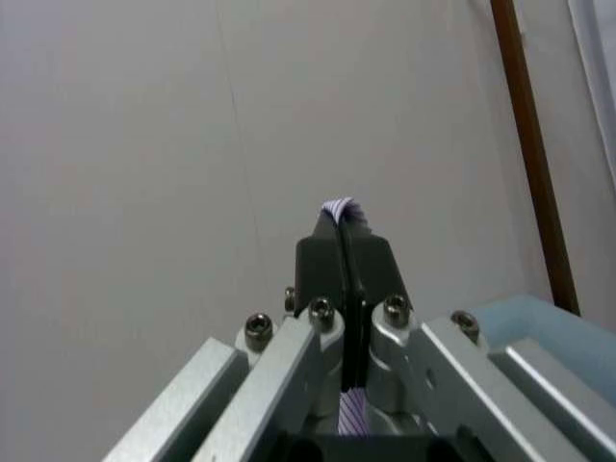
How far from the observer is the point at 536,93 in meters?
0.95

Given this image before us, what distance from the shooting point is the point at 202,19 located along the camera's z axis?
0.71 metres

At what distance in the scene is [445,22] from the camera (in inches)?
34.67

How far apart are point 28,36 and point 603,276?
1530 millimetres

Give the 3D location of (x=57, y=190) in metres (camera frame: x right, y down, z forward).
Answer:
(-0.491, -0.064, 0.612)

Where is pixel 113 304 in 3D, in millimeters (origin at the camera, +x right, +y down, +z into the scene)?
(-384, 108, 620)

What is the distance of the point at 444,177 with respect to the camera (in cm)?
84.6

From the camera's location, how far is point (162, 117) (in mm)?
675

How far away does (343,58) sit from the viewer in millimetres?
795

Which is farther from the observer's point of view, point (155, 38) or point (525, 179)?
point (525, 179)

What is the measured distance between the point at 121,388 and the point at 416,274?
692 millimetres

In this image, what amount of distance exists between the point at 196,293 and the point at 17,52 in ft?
1.64

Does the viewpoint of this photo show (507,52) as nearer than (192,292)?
No

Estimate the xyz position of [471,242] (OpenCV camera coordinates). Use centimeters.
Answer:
(45.6, 1.9, 85.2)

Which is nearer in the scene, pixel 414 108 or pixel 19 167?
pixel 19 167

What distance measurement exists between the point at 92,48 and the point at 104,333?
44.4 centimetres

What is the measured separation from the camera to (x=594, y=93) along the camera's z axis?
997 millimetres

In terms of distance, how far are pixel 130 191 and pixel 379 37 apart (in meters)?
0.67

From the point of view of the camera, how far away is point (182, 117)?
0.69 metres

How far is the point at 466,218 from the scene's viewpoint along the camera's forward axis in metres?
0.85

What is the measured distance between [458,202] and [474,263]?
131 millimetres
